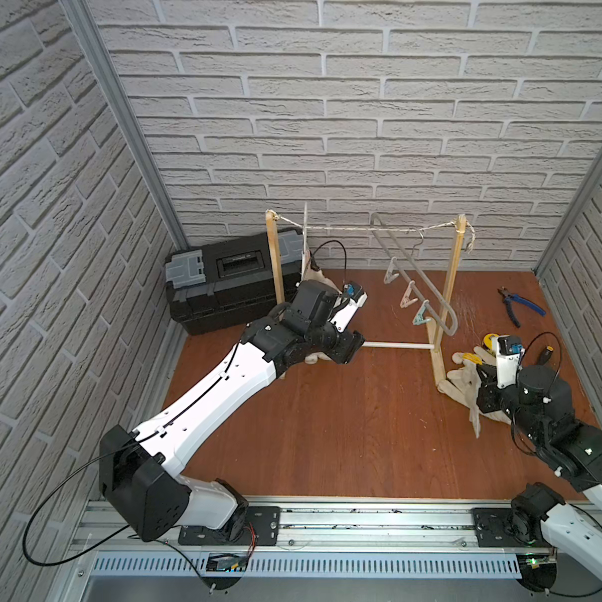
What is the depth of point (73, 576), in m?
0.700
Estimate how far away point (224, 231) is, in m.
1.159
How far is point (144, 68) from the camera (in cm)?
80.6
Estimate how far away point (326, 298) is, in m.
0.581
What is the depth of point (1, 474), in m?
0.579
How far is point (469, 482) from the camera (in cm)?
81.8
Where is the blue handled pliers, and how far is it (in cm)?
(508, 298), 114.0 cm
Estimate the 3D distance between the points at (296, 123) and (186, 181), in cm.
36.5
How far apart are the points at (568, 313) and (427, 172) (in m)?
0.615
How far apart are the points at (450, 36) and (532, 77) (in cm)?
21.4
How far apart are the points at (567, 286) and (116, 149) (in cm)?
129.3
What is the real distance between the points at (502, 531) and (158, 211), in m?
1.174
